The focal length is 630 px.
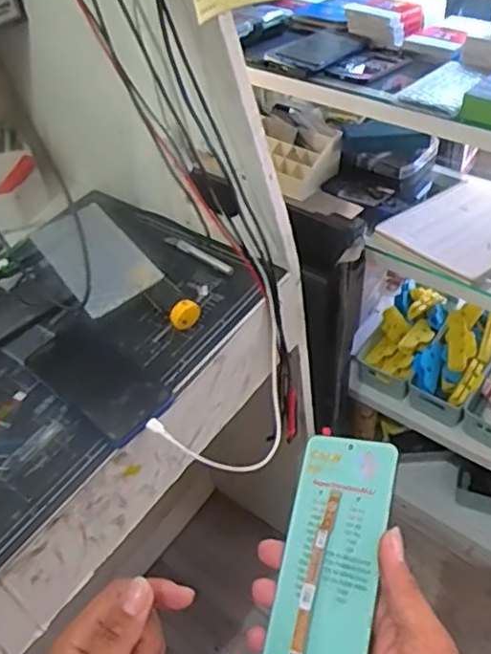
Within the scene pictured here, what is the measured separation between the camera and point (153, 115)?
22.98 inches

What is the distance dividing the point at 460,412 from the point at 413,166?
17.02 inches

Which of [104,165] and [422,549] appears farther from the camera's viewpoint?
[422,549]

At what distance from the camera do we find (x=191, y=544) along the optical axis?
49.11 inches

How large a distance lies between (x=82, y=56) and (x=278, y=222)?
374 mm

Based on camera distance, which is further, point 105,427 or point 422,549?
point 422,549

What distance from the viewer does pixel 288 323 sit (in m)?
0.75

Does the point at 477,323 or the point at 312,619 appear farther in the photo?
the point at 477,323

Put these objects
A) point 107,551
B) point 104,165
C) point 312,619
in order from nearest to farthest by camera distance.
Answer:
point 312,619
point 107,551
point 104,165

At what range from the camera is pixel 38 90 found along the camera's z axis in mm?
799

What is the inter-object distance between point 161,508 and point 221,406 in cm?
55.6

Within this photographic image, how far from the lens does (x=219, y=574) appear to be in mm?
1193

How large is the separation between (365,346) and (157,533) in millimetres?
511

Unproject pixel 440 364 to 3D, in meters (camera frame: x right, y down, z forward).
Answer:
(0.343, 0.065, 1.094)

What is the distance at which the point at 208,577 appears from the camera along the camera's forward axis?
1.20m

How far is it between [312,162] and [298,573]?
780mm

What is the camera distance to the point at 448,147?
142.3 centimetres

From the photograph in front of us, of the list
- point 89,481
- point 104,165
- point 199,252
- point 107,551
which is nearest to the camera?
point 89,481

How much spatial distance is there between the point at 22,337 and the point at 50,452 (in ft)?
0.50

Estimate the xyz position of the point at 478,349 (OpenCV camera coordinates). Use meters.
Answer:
(0.406, 0.039, 1.083)

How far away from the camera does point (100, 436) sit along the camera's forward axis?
577mm

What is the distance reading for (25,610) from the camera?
1.808 ft

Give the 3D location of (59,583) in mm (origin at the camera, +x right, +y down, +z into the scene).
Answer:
(-162, 223, 574)
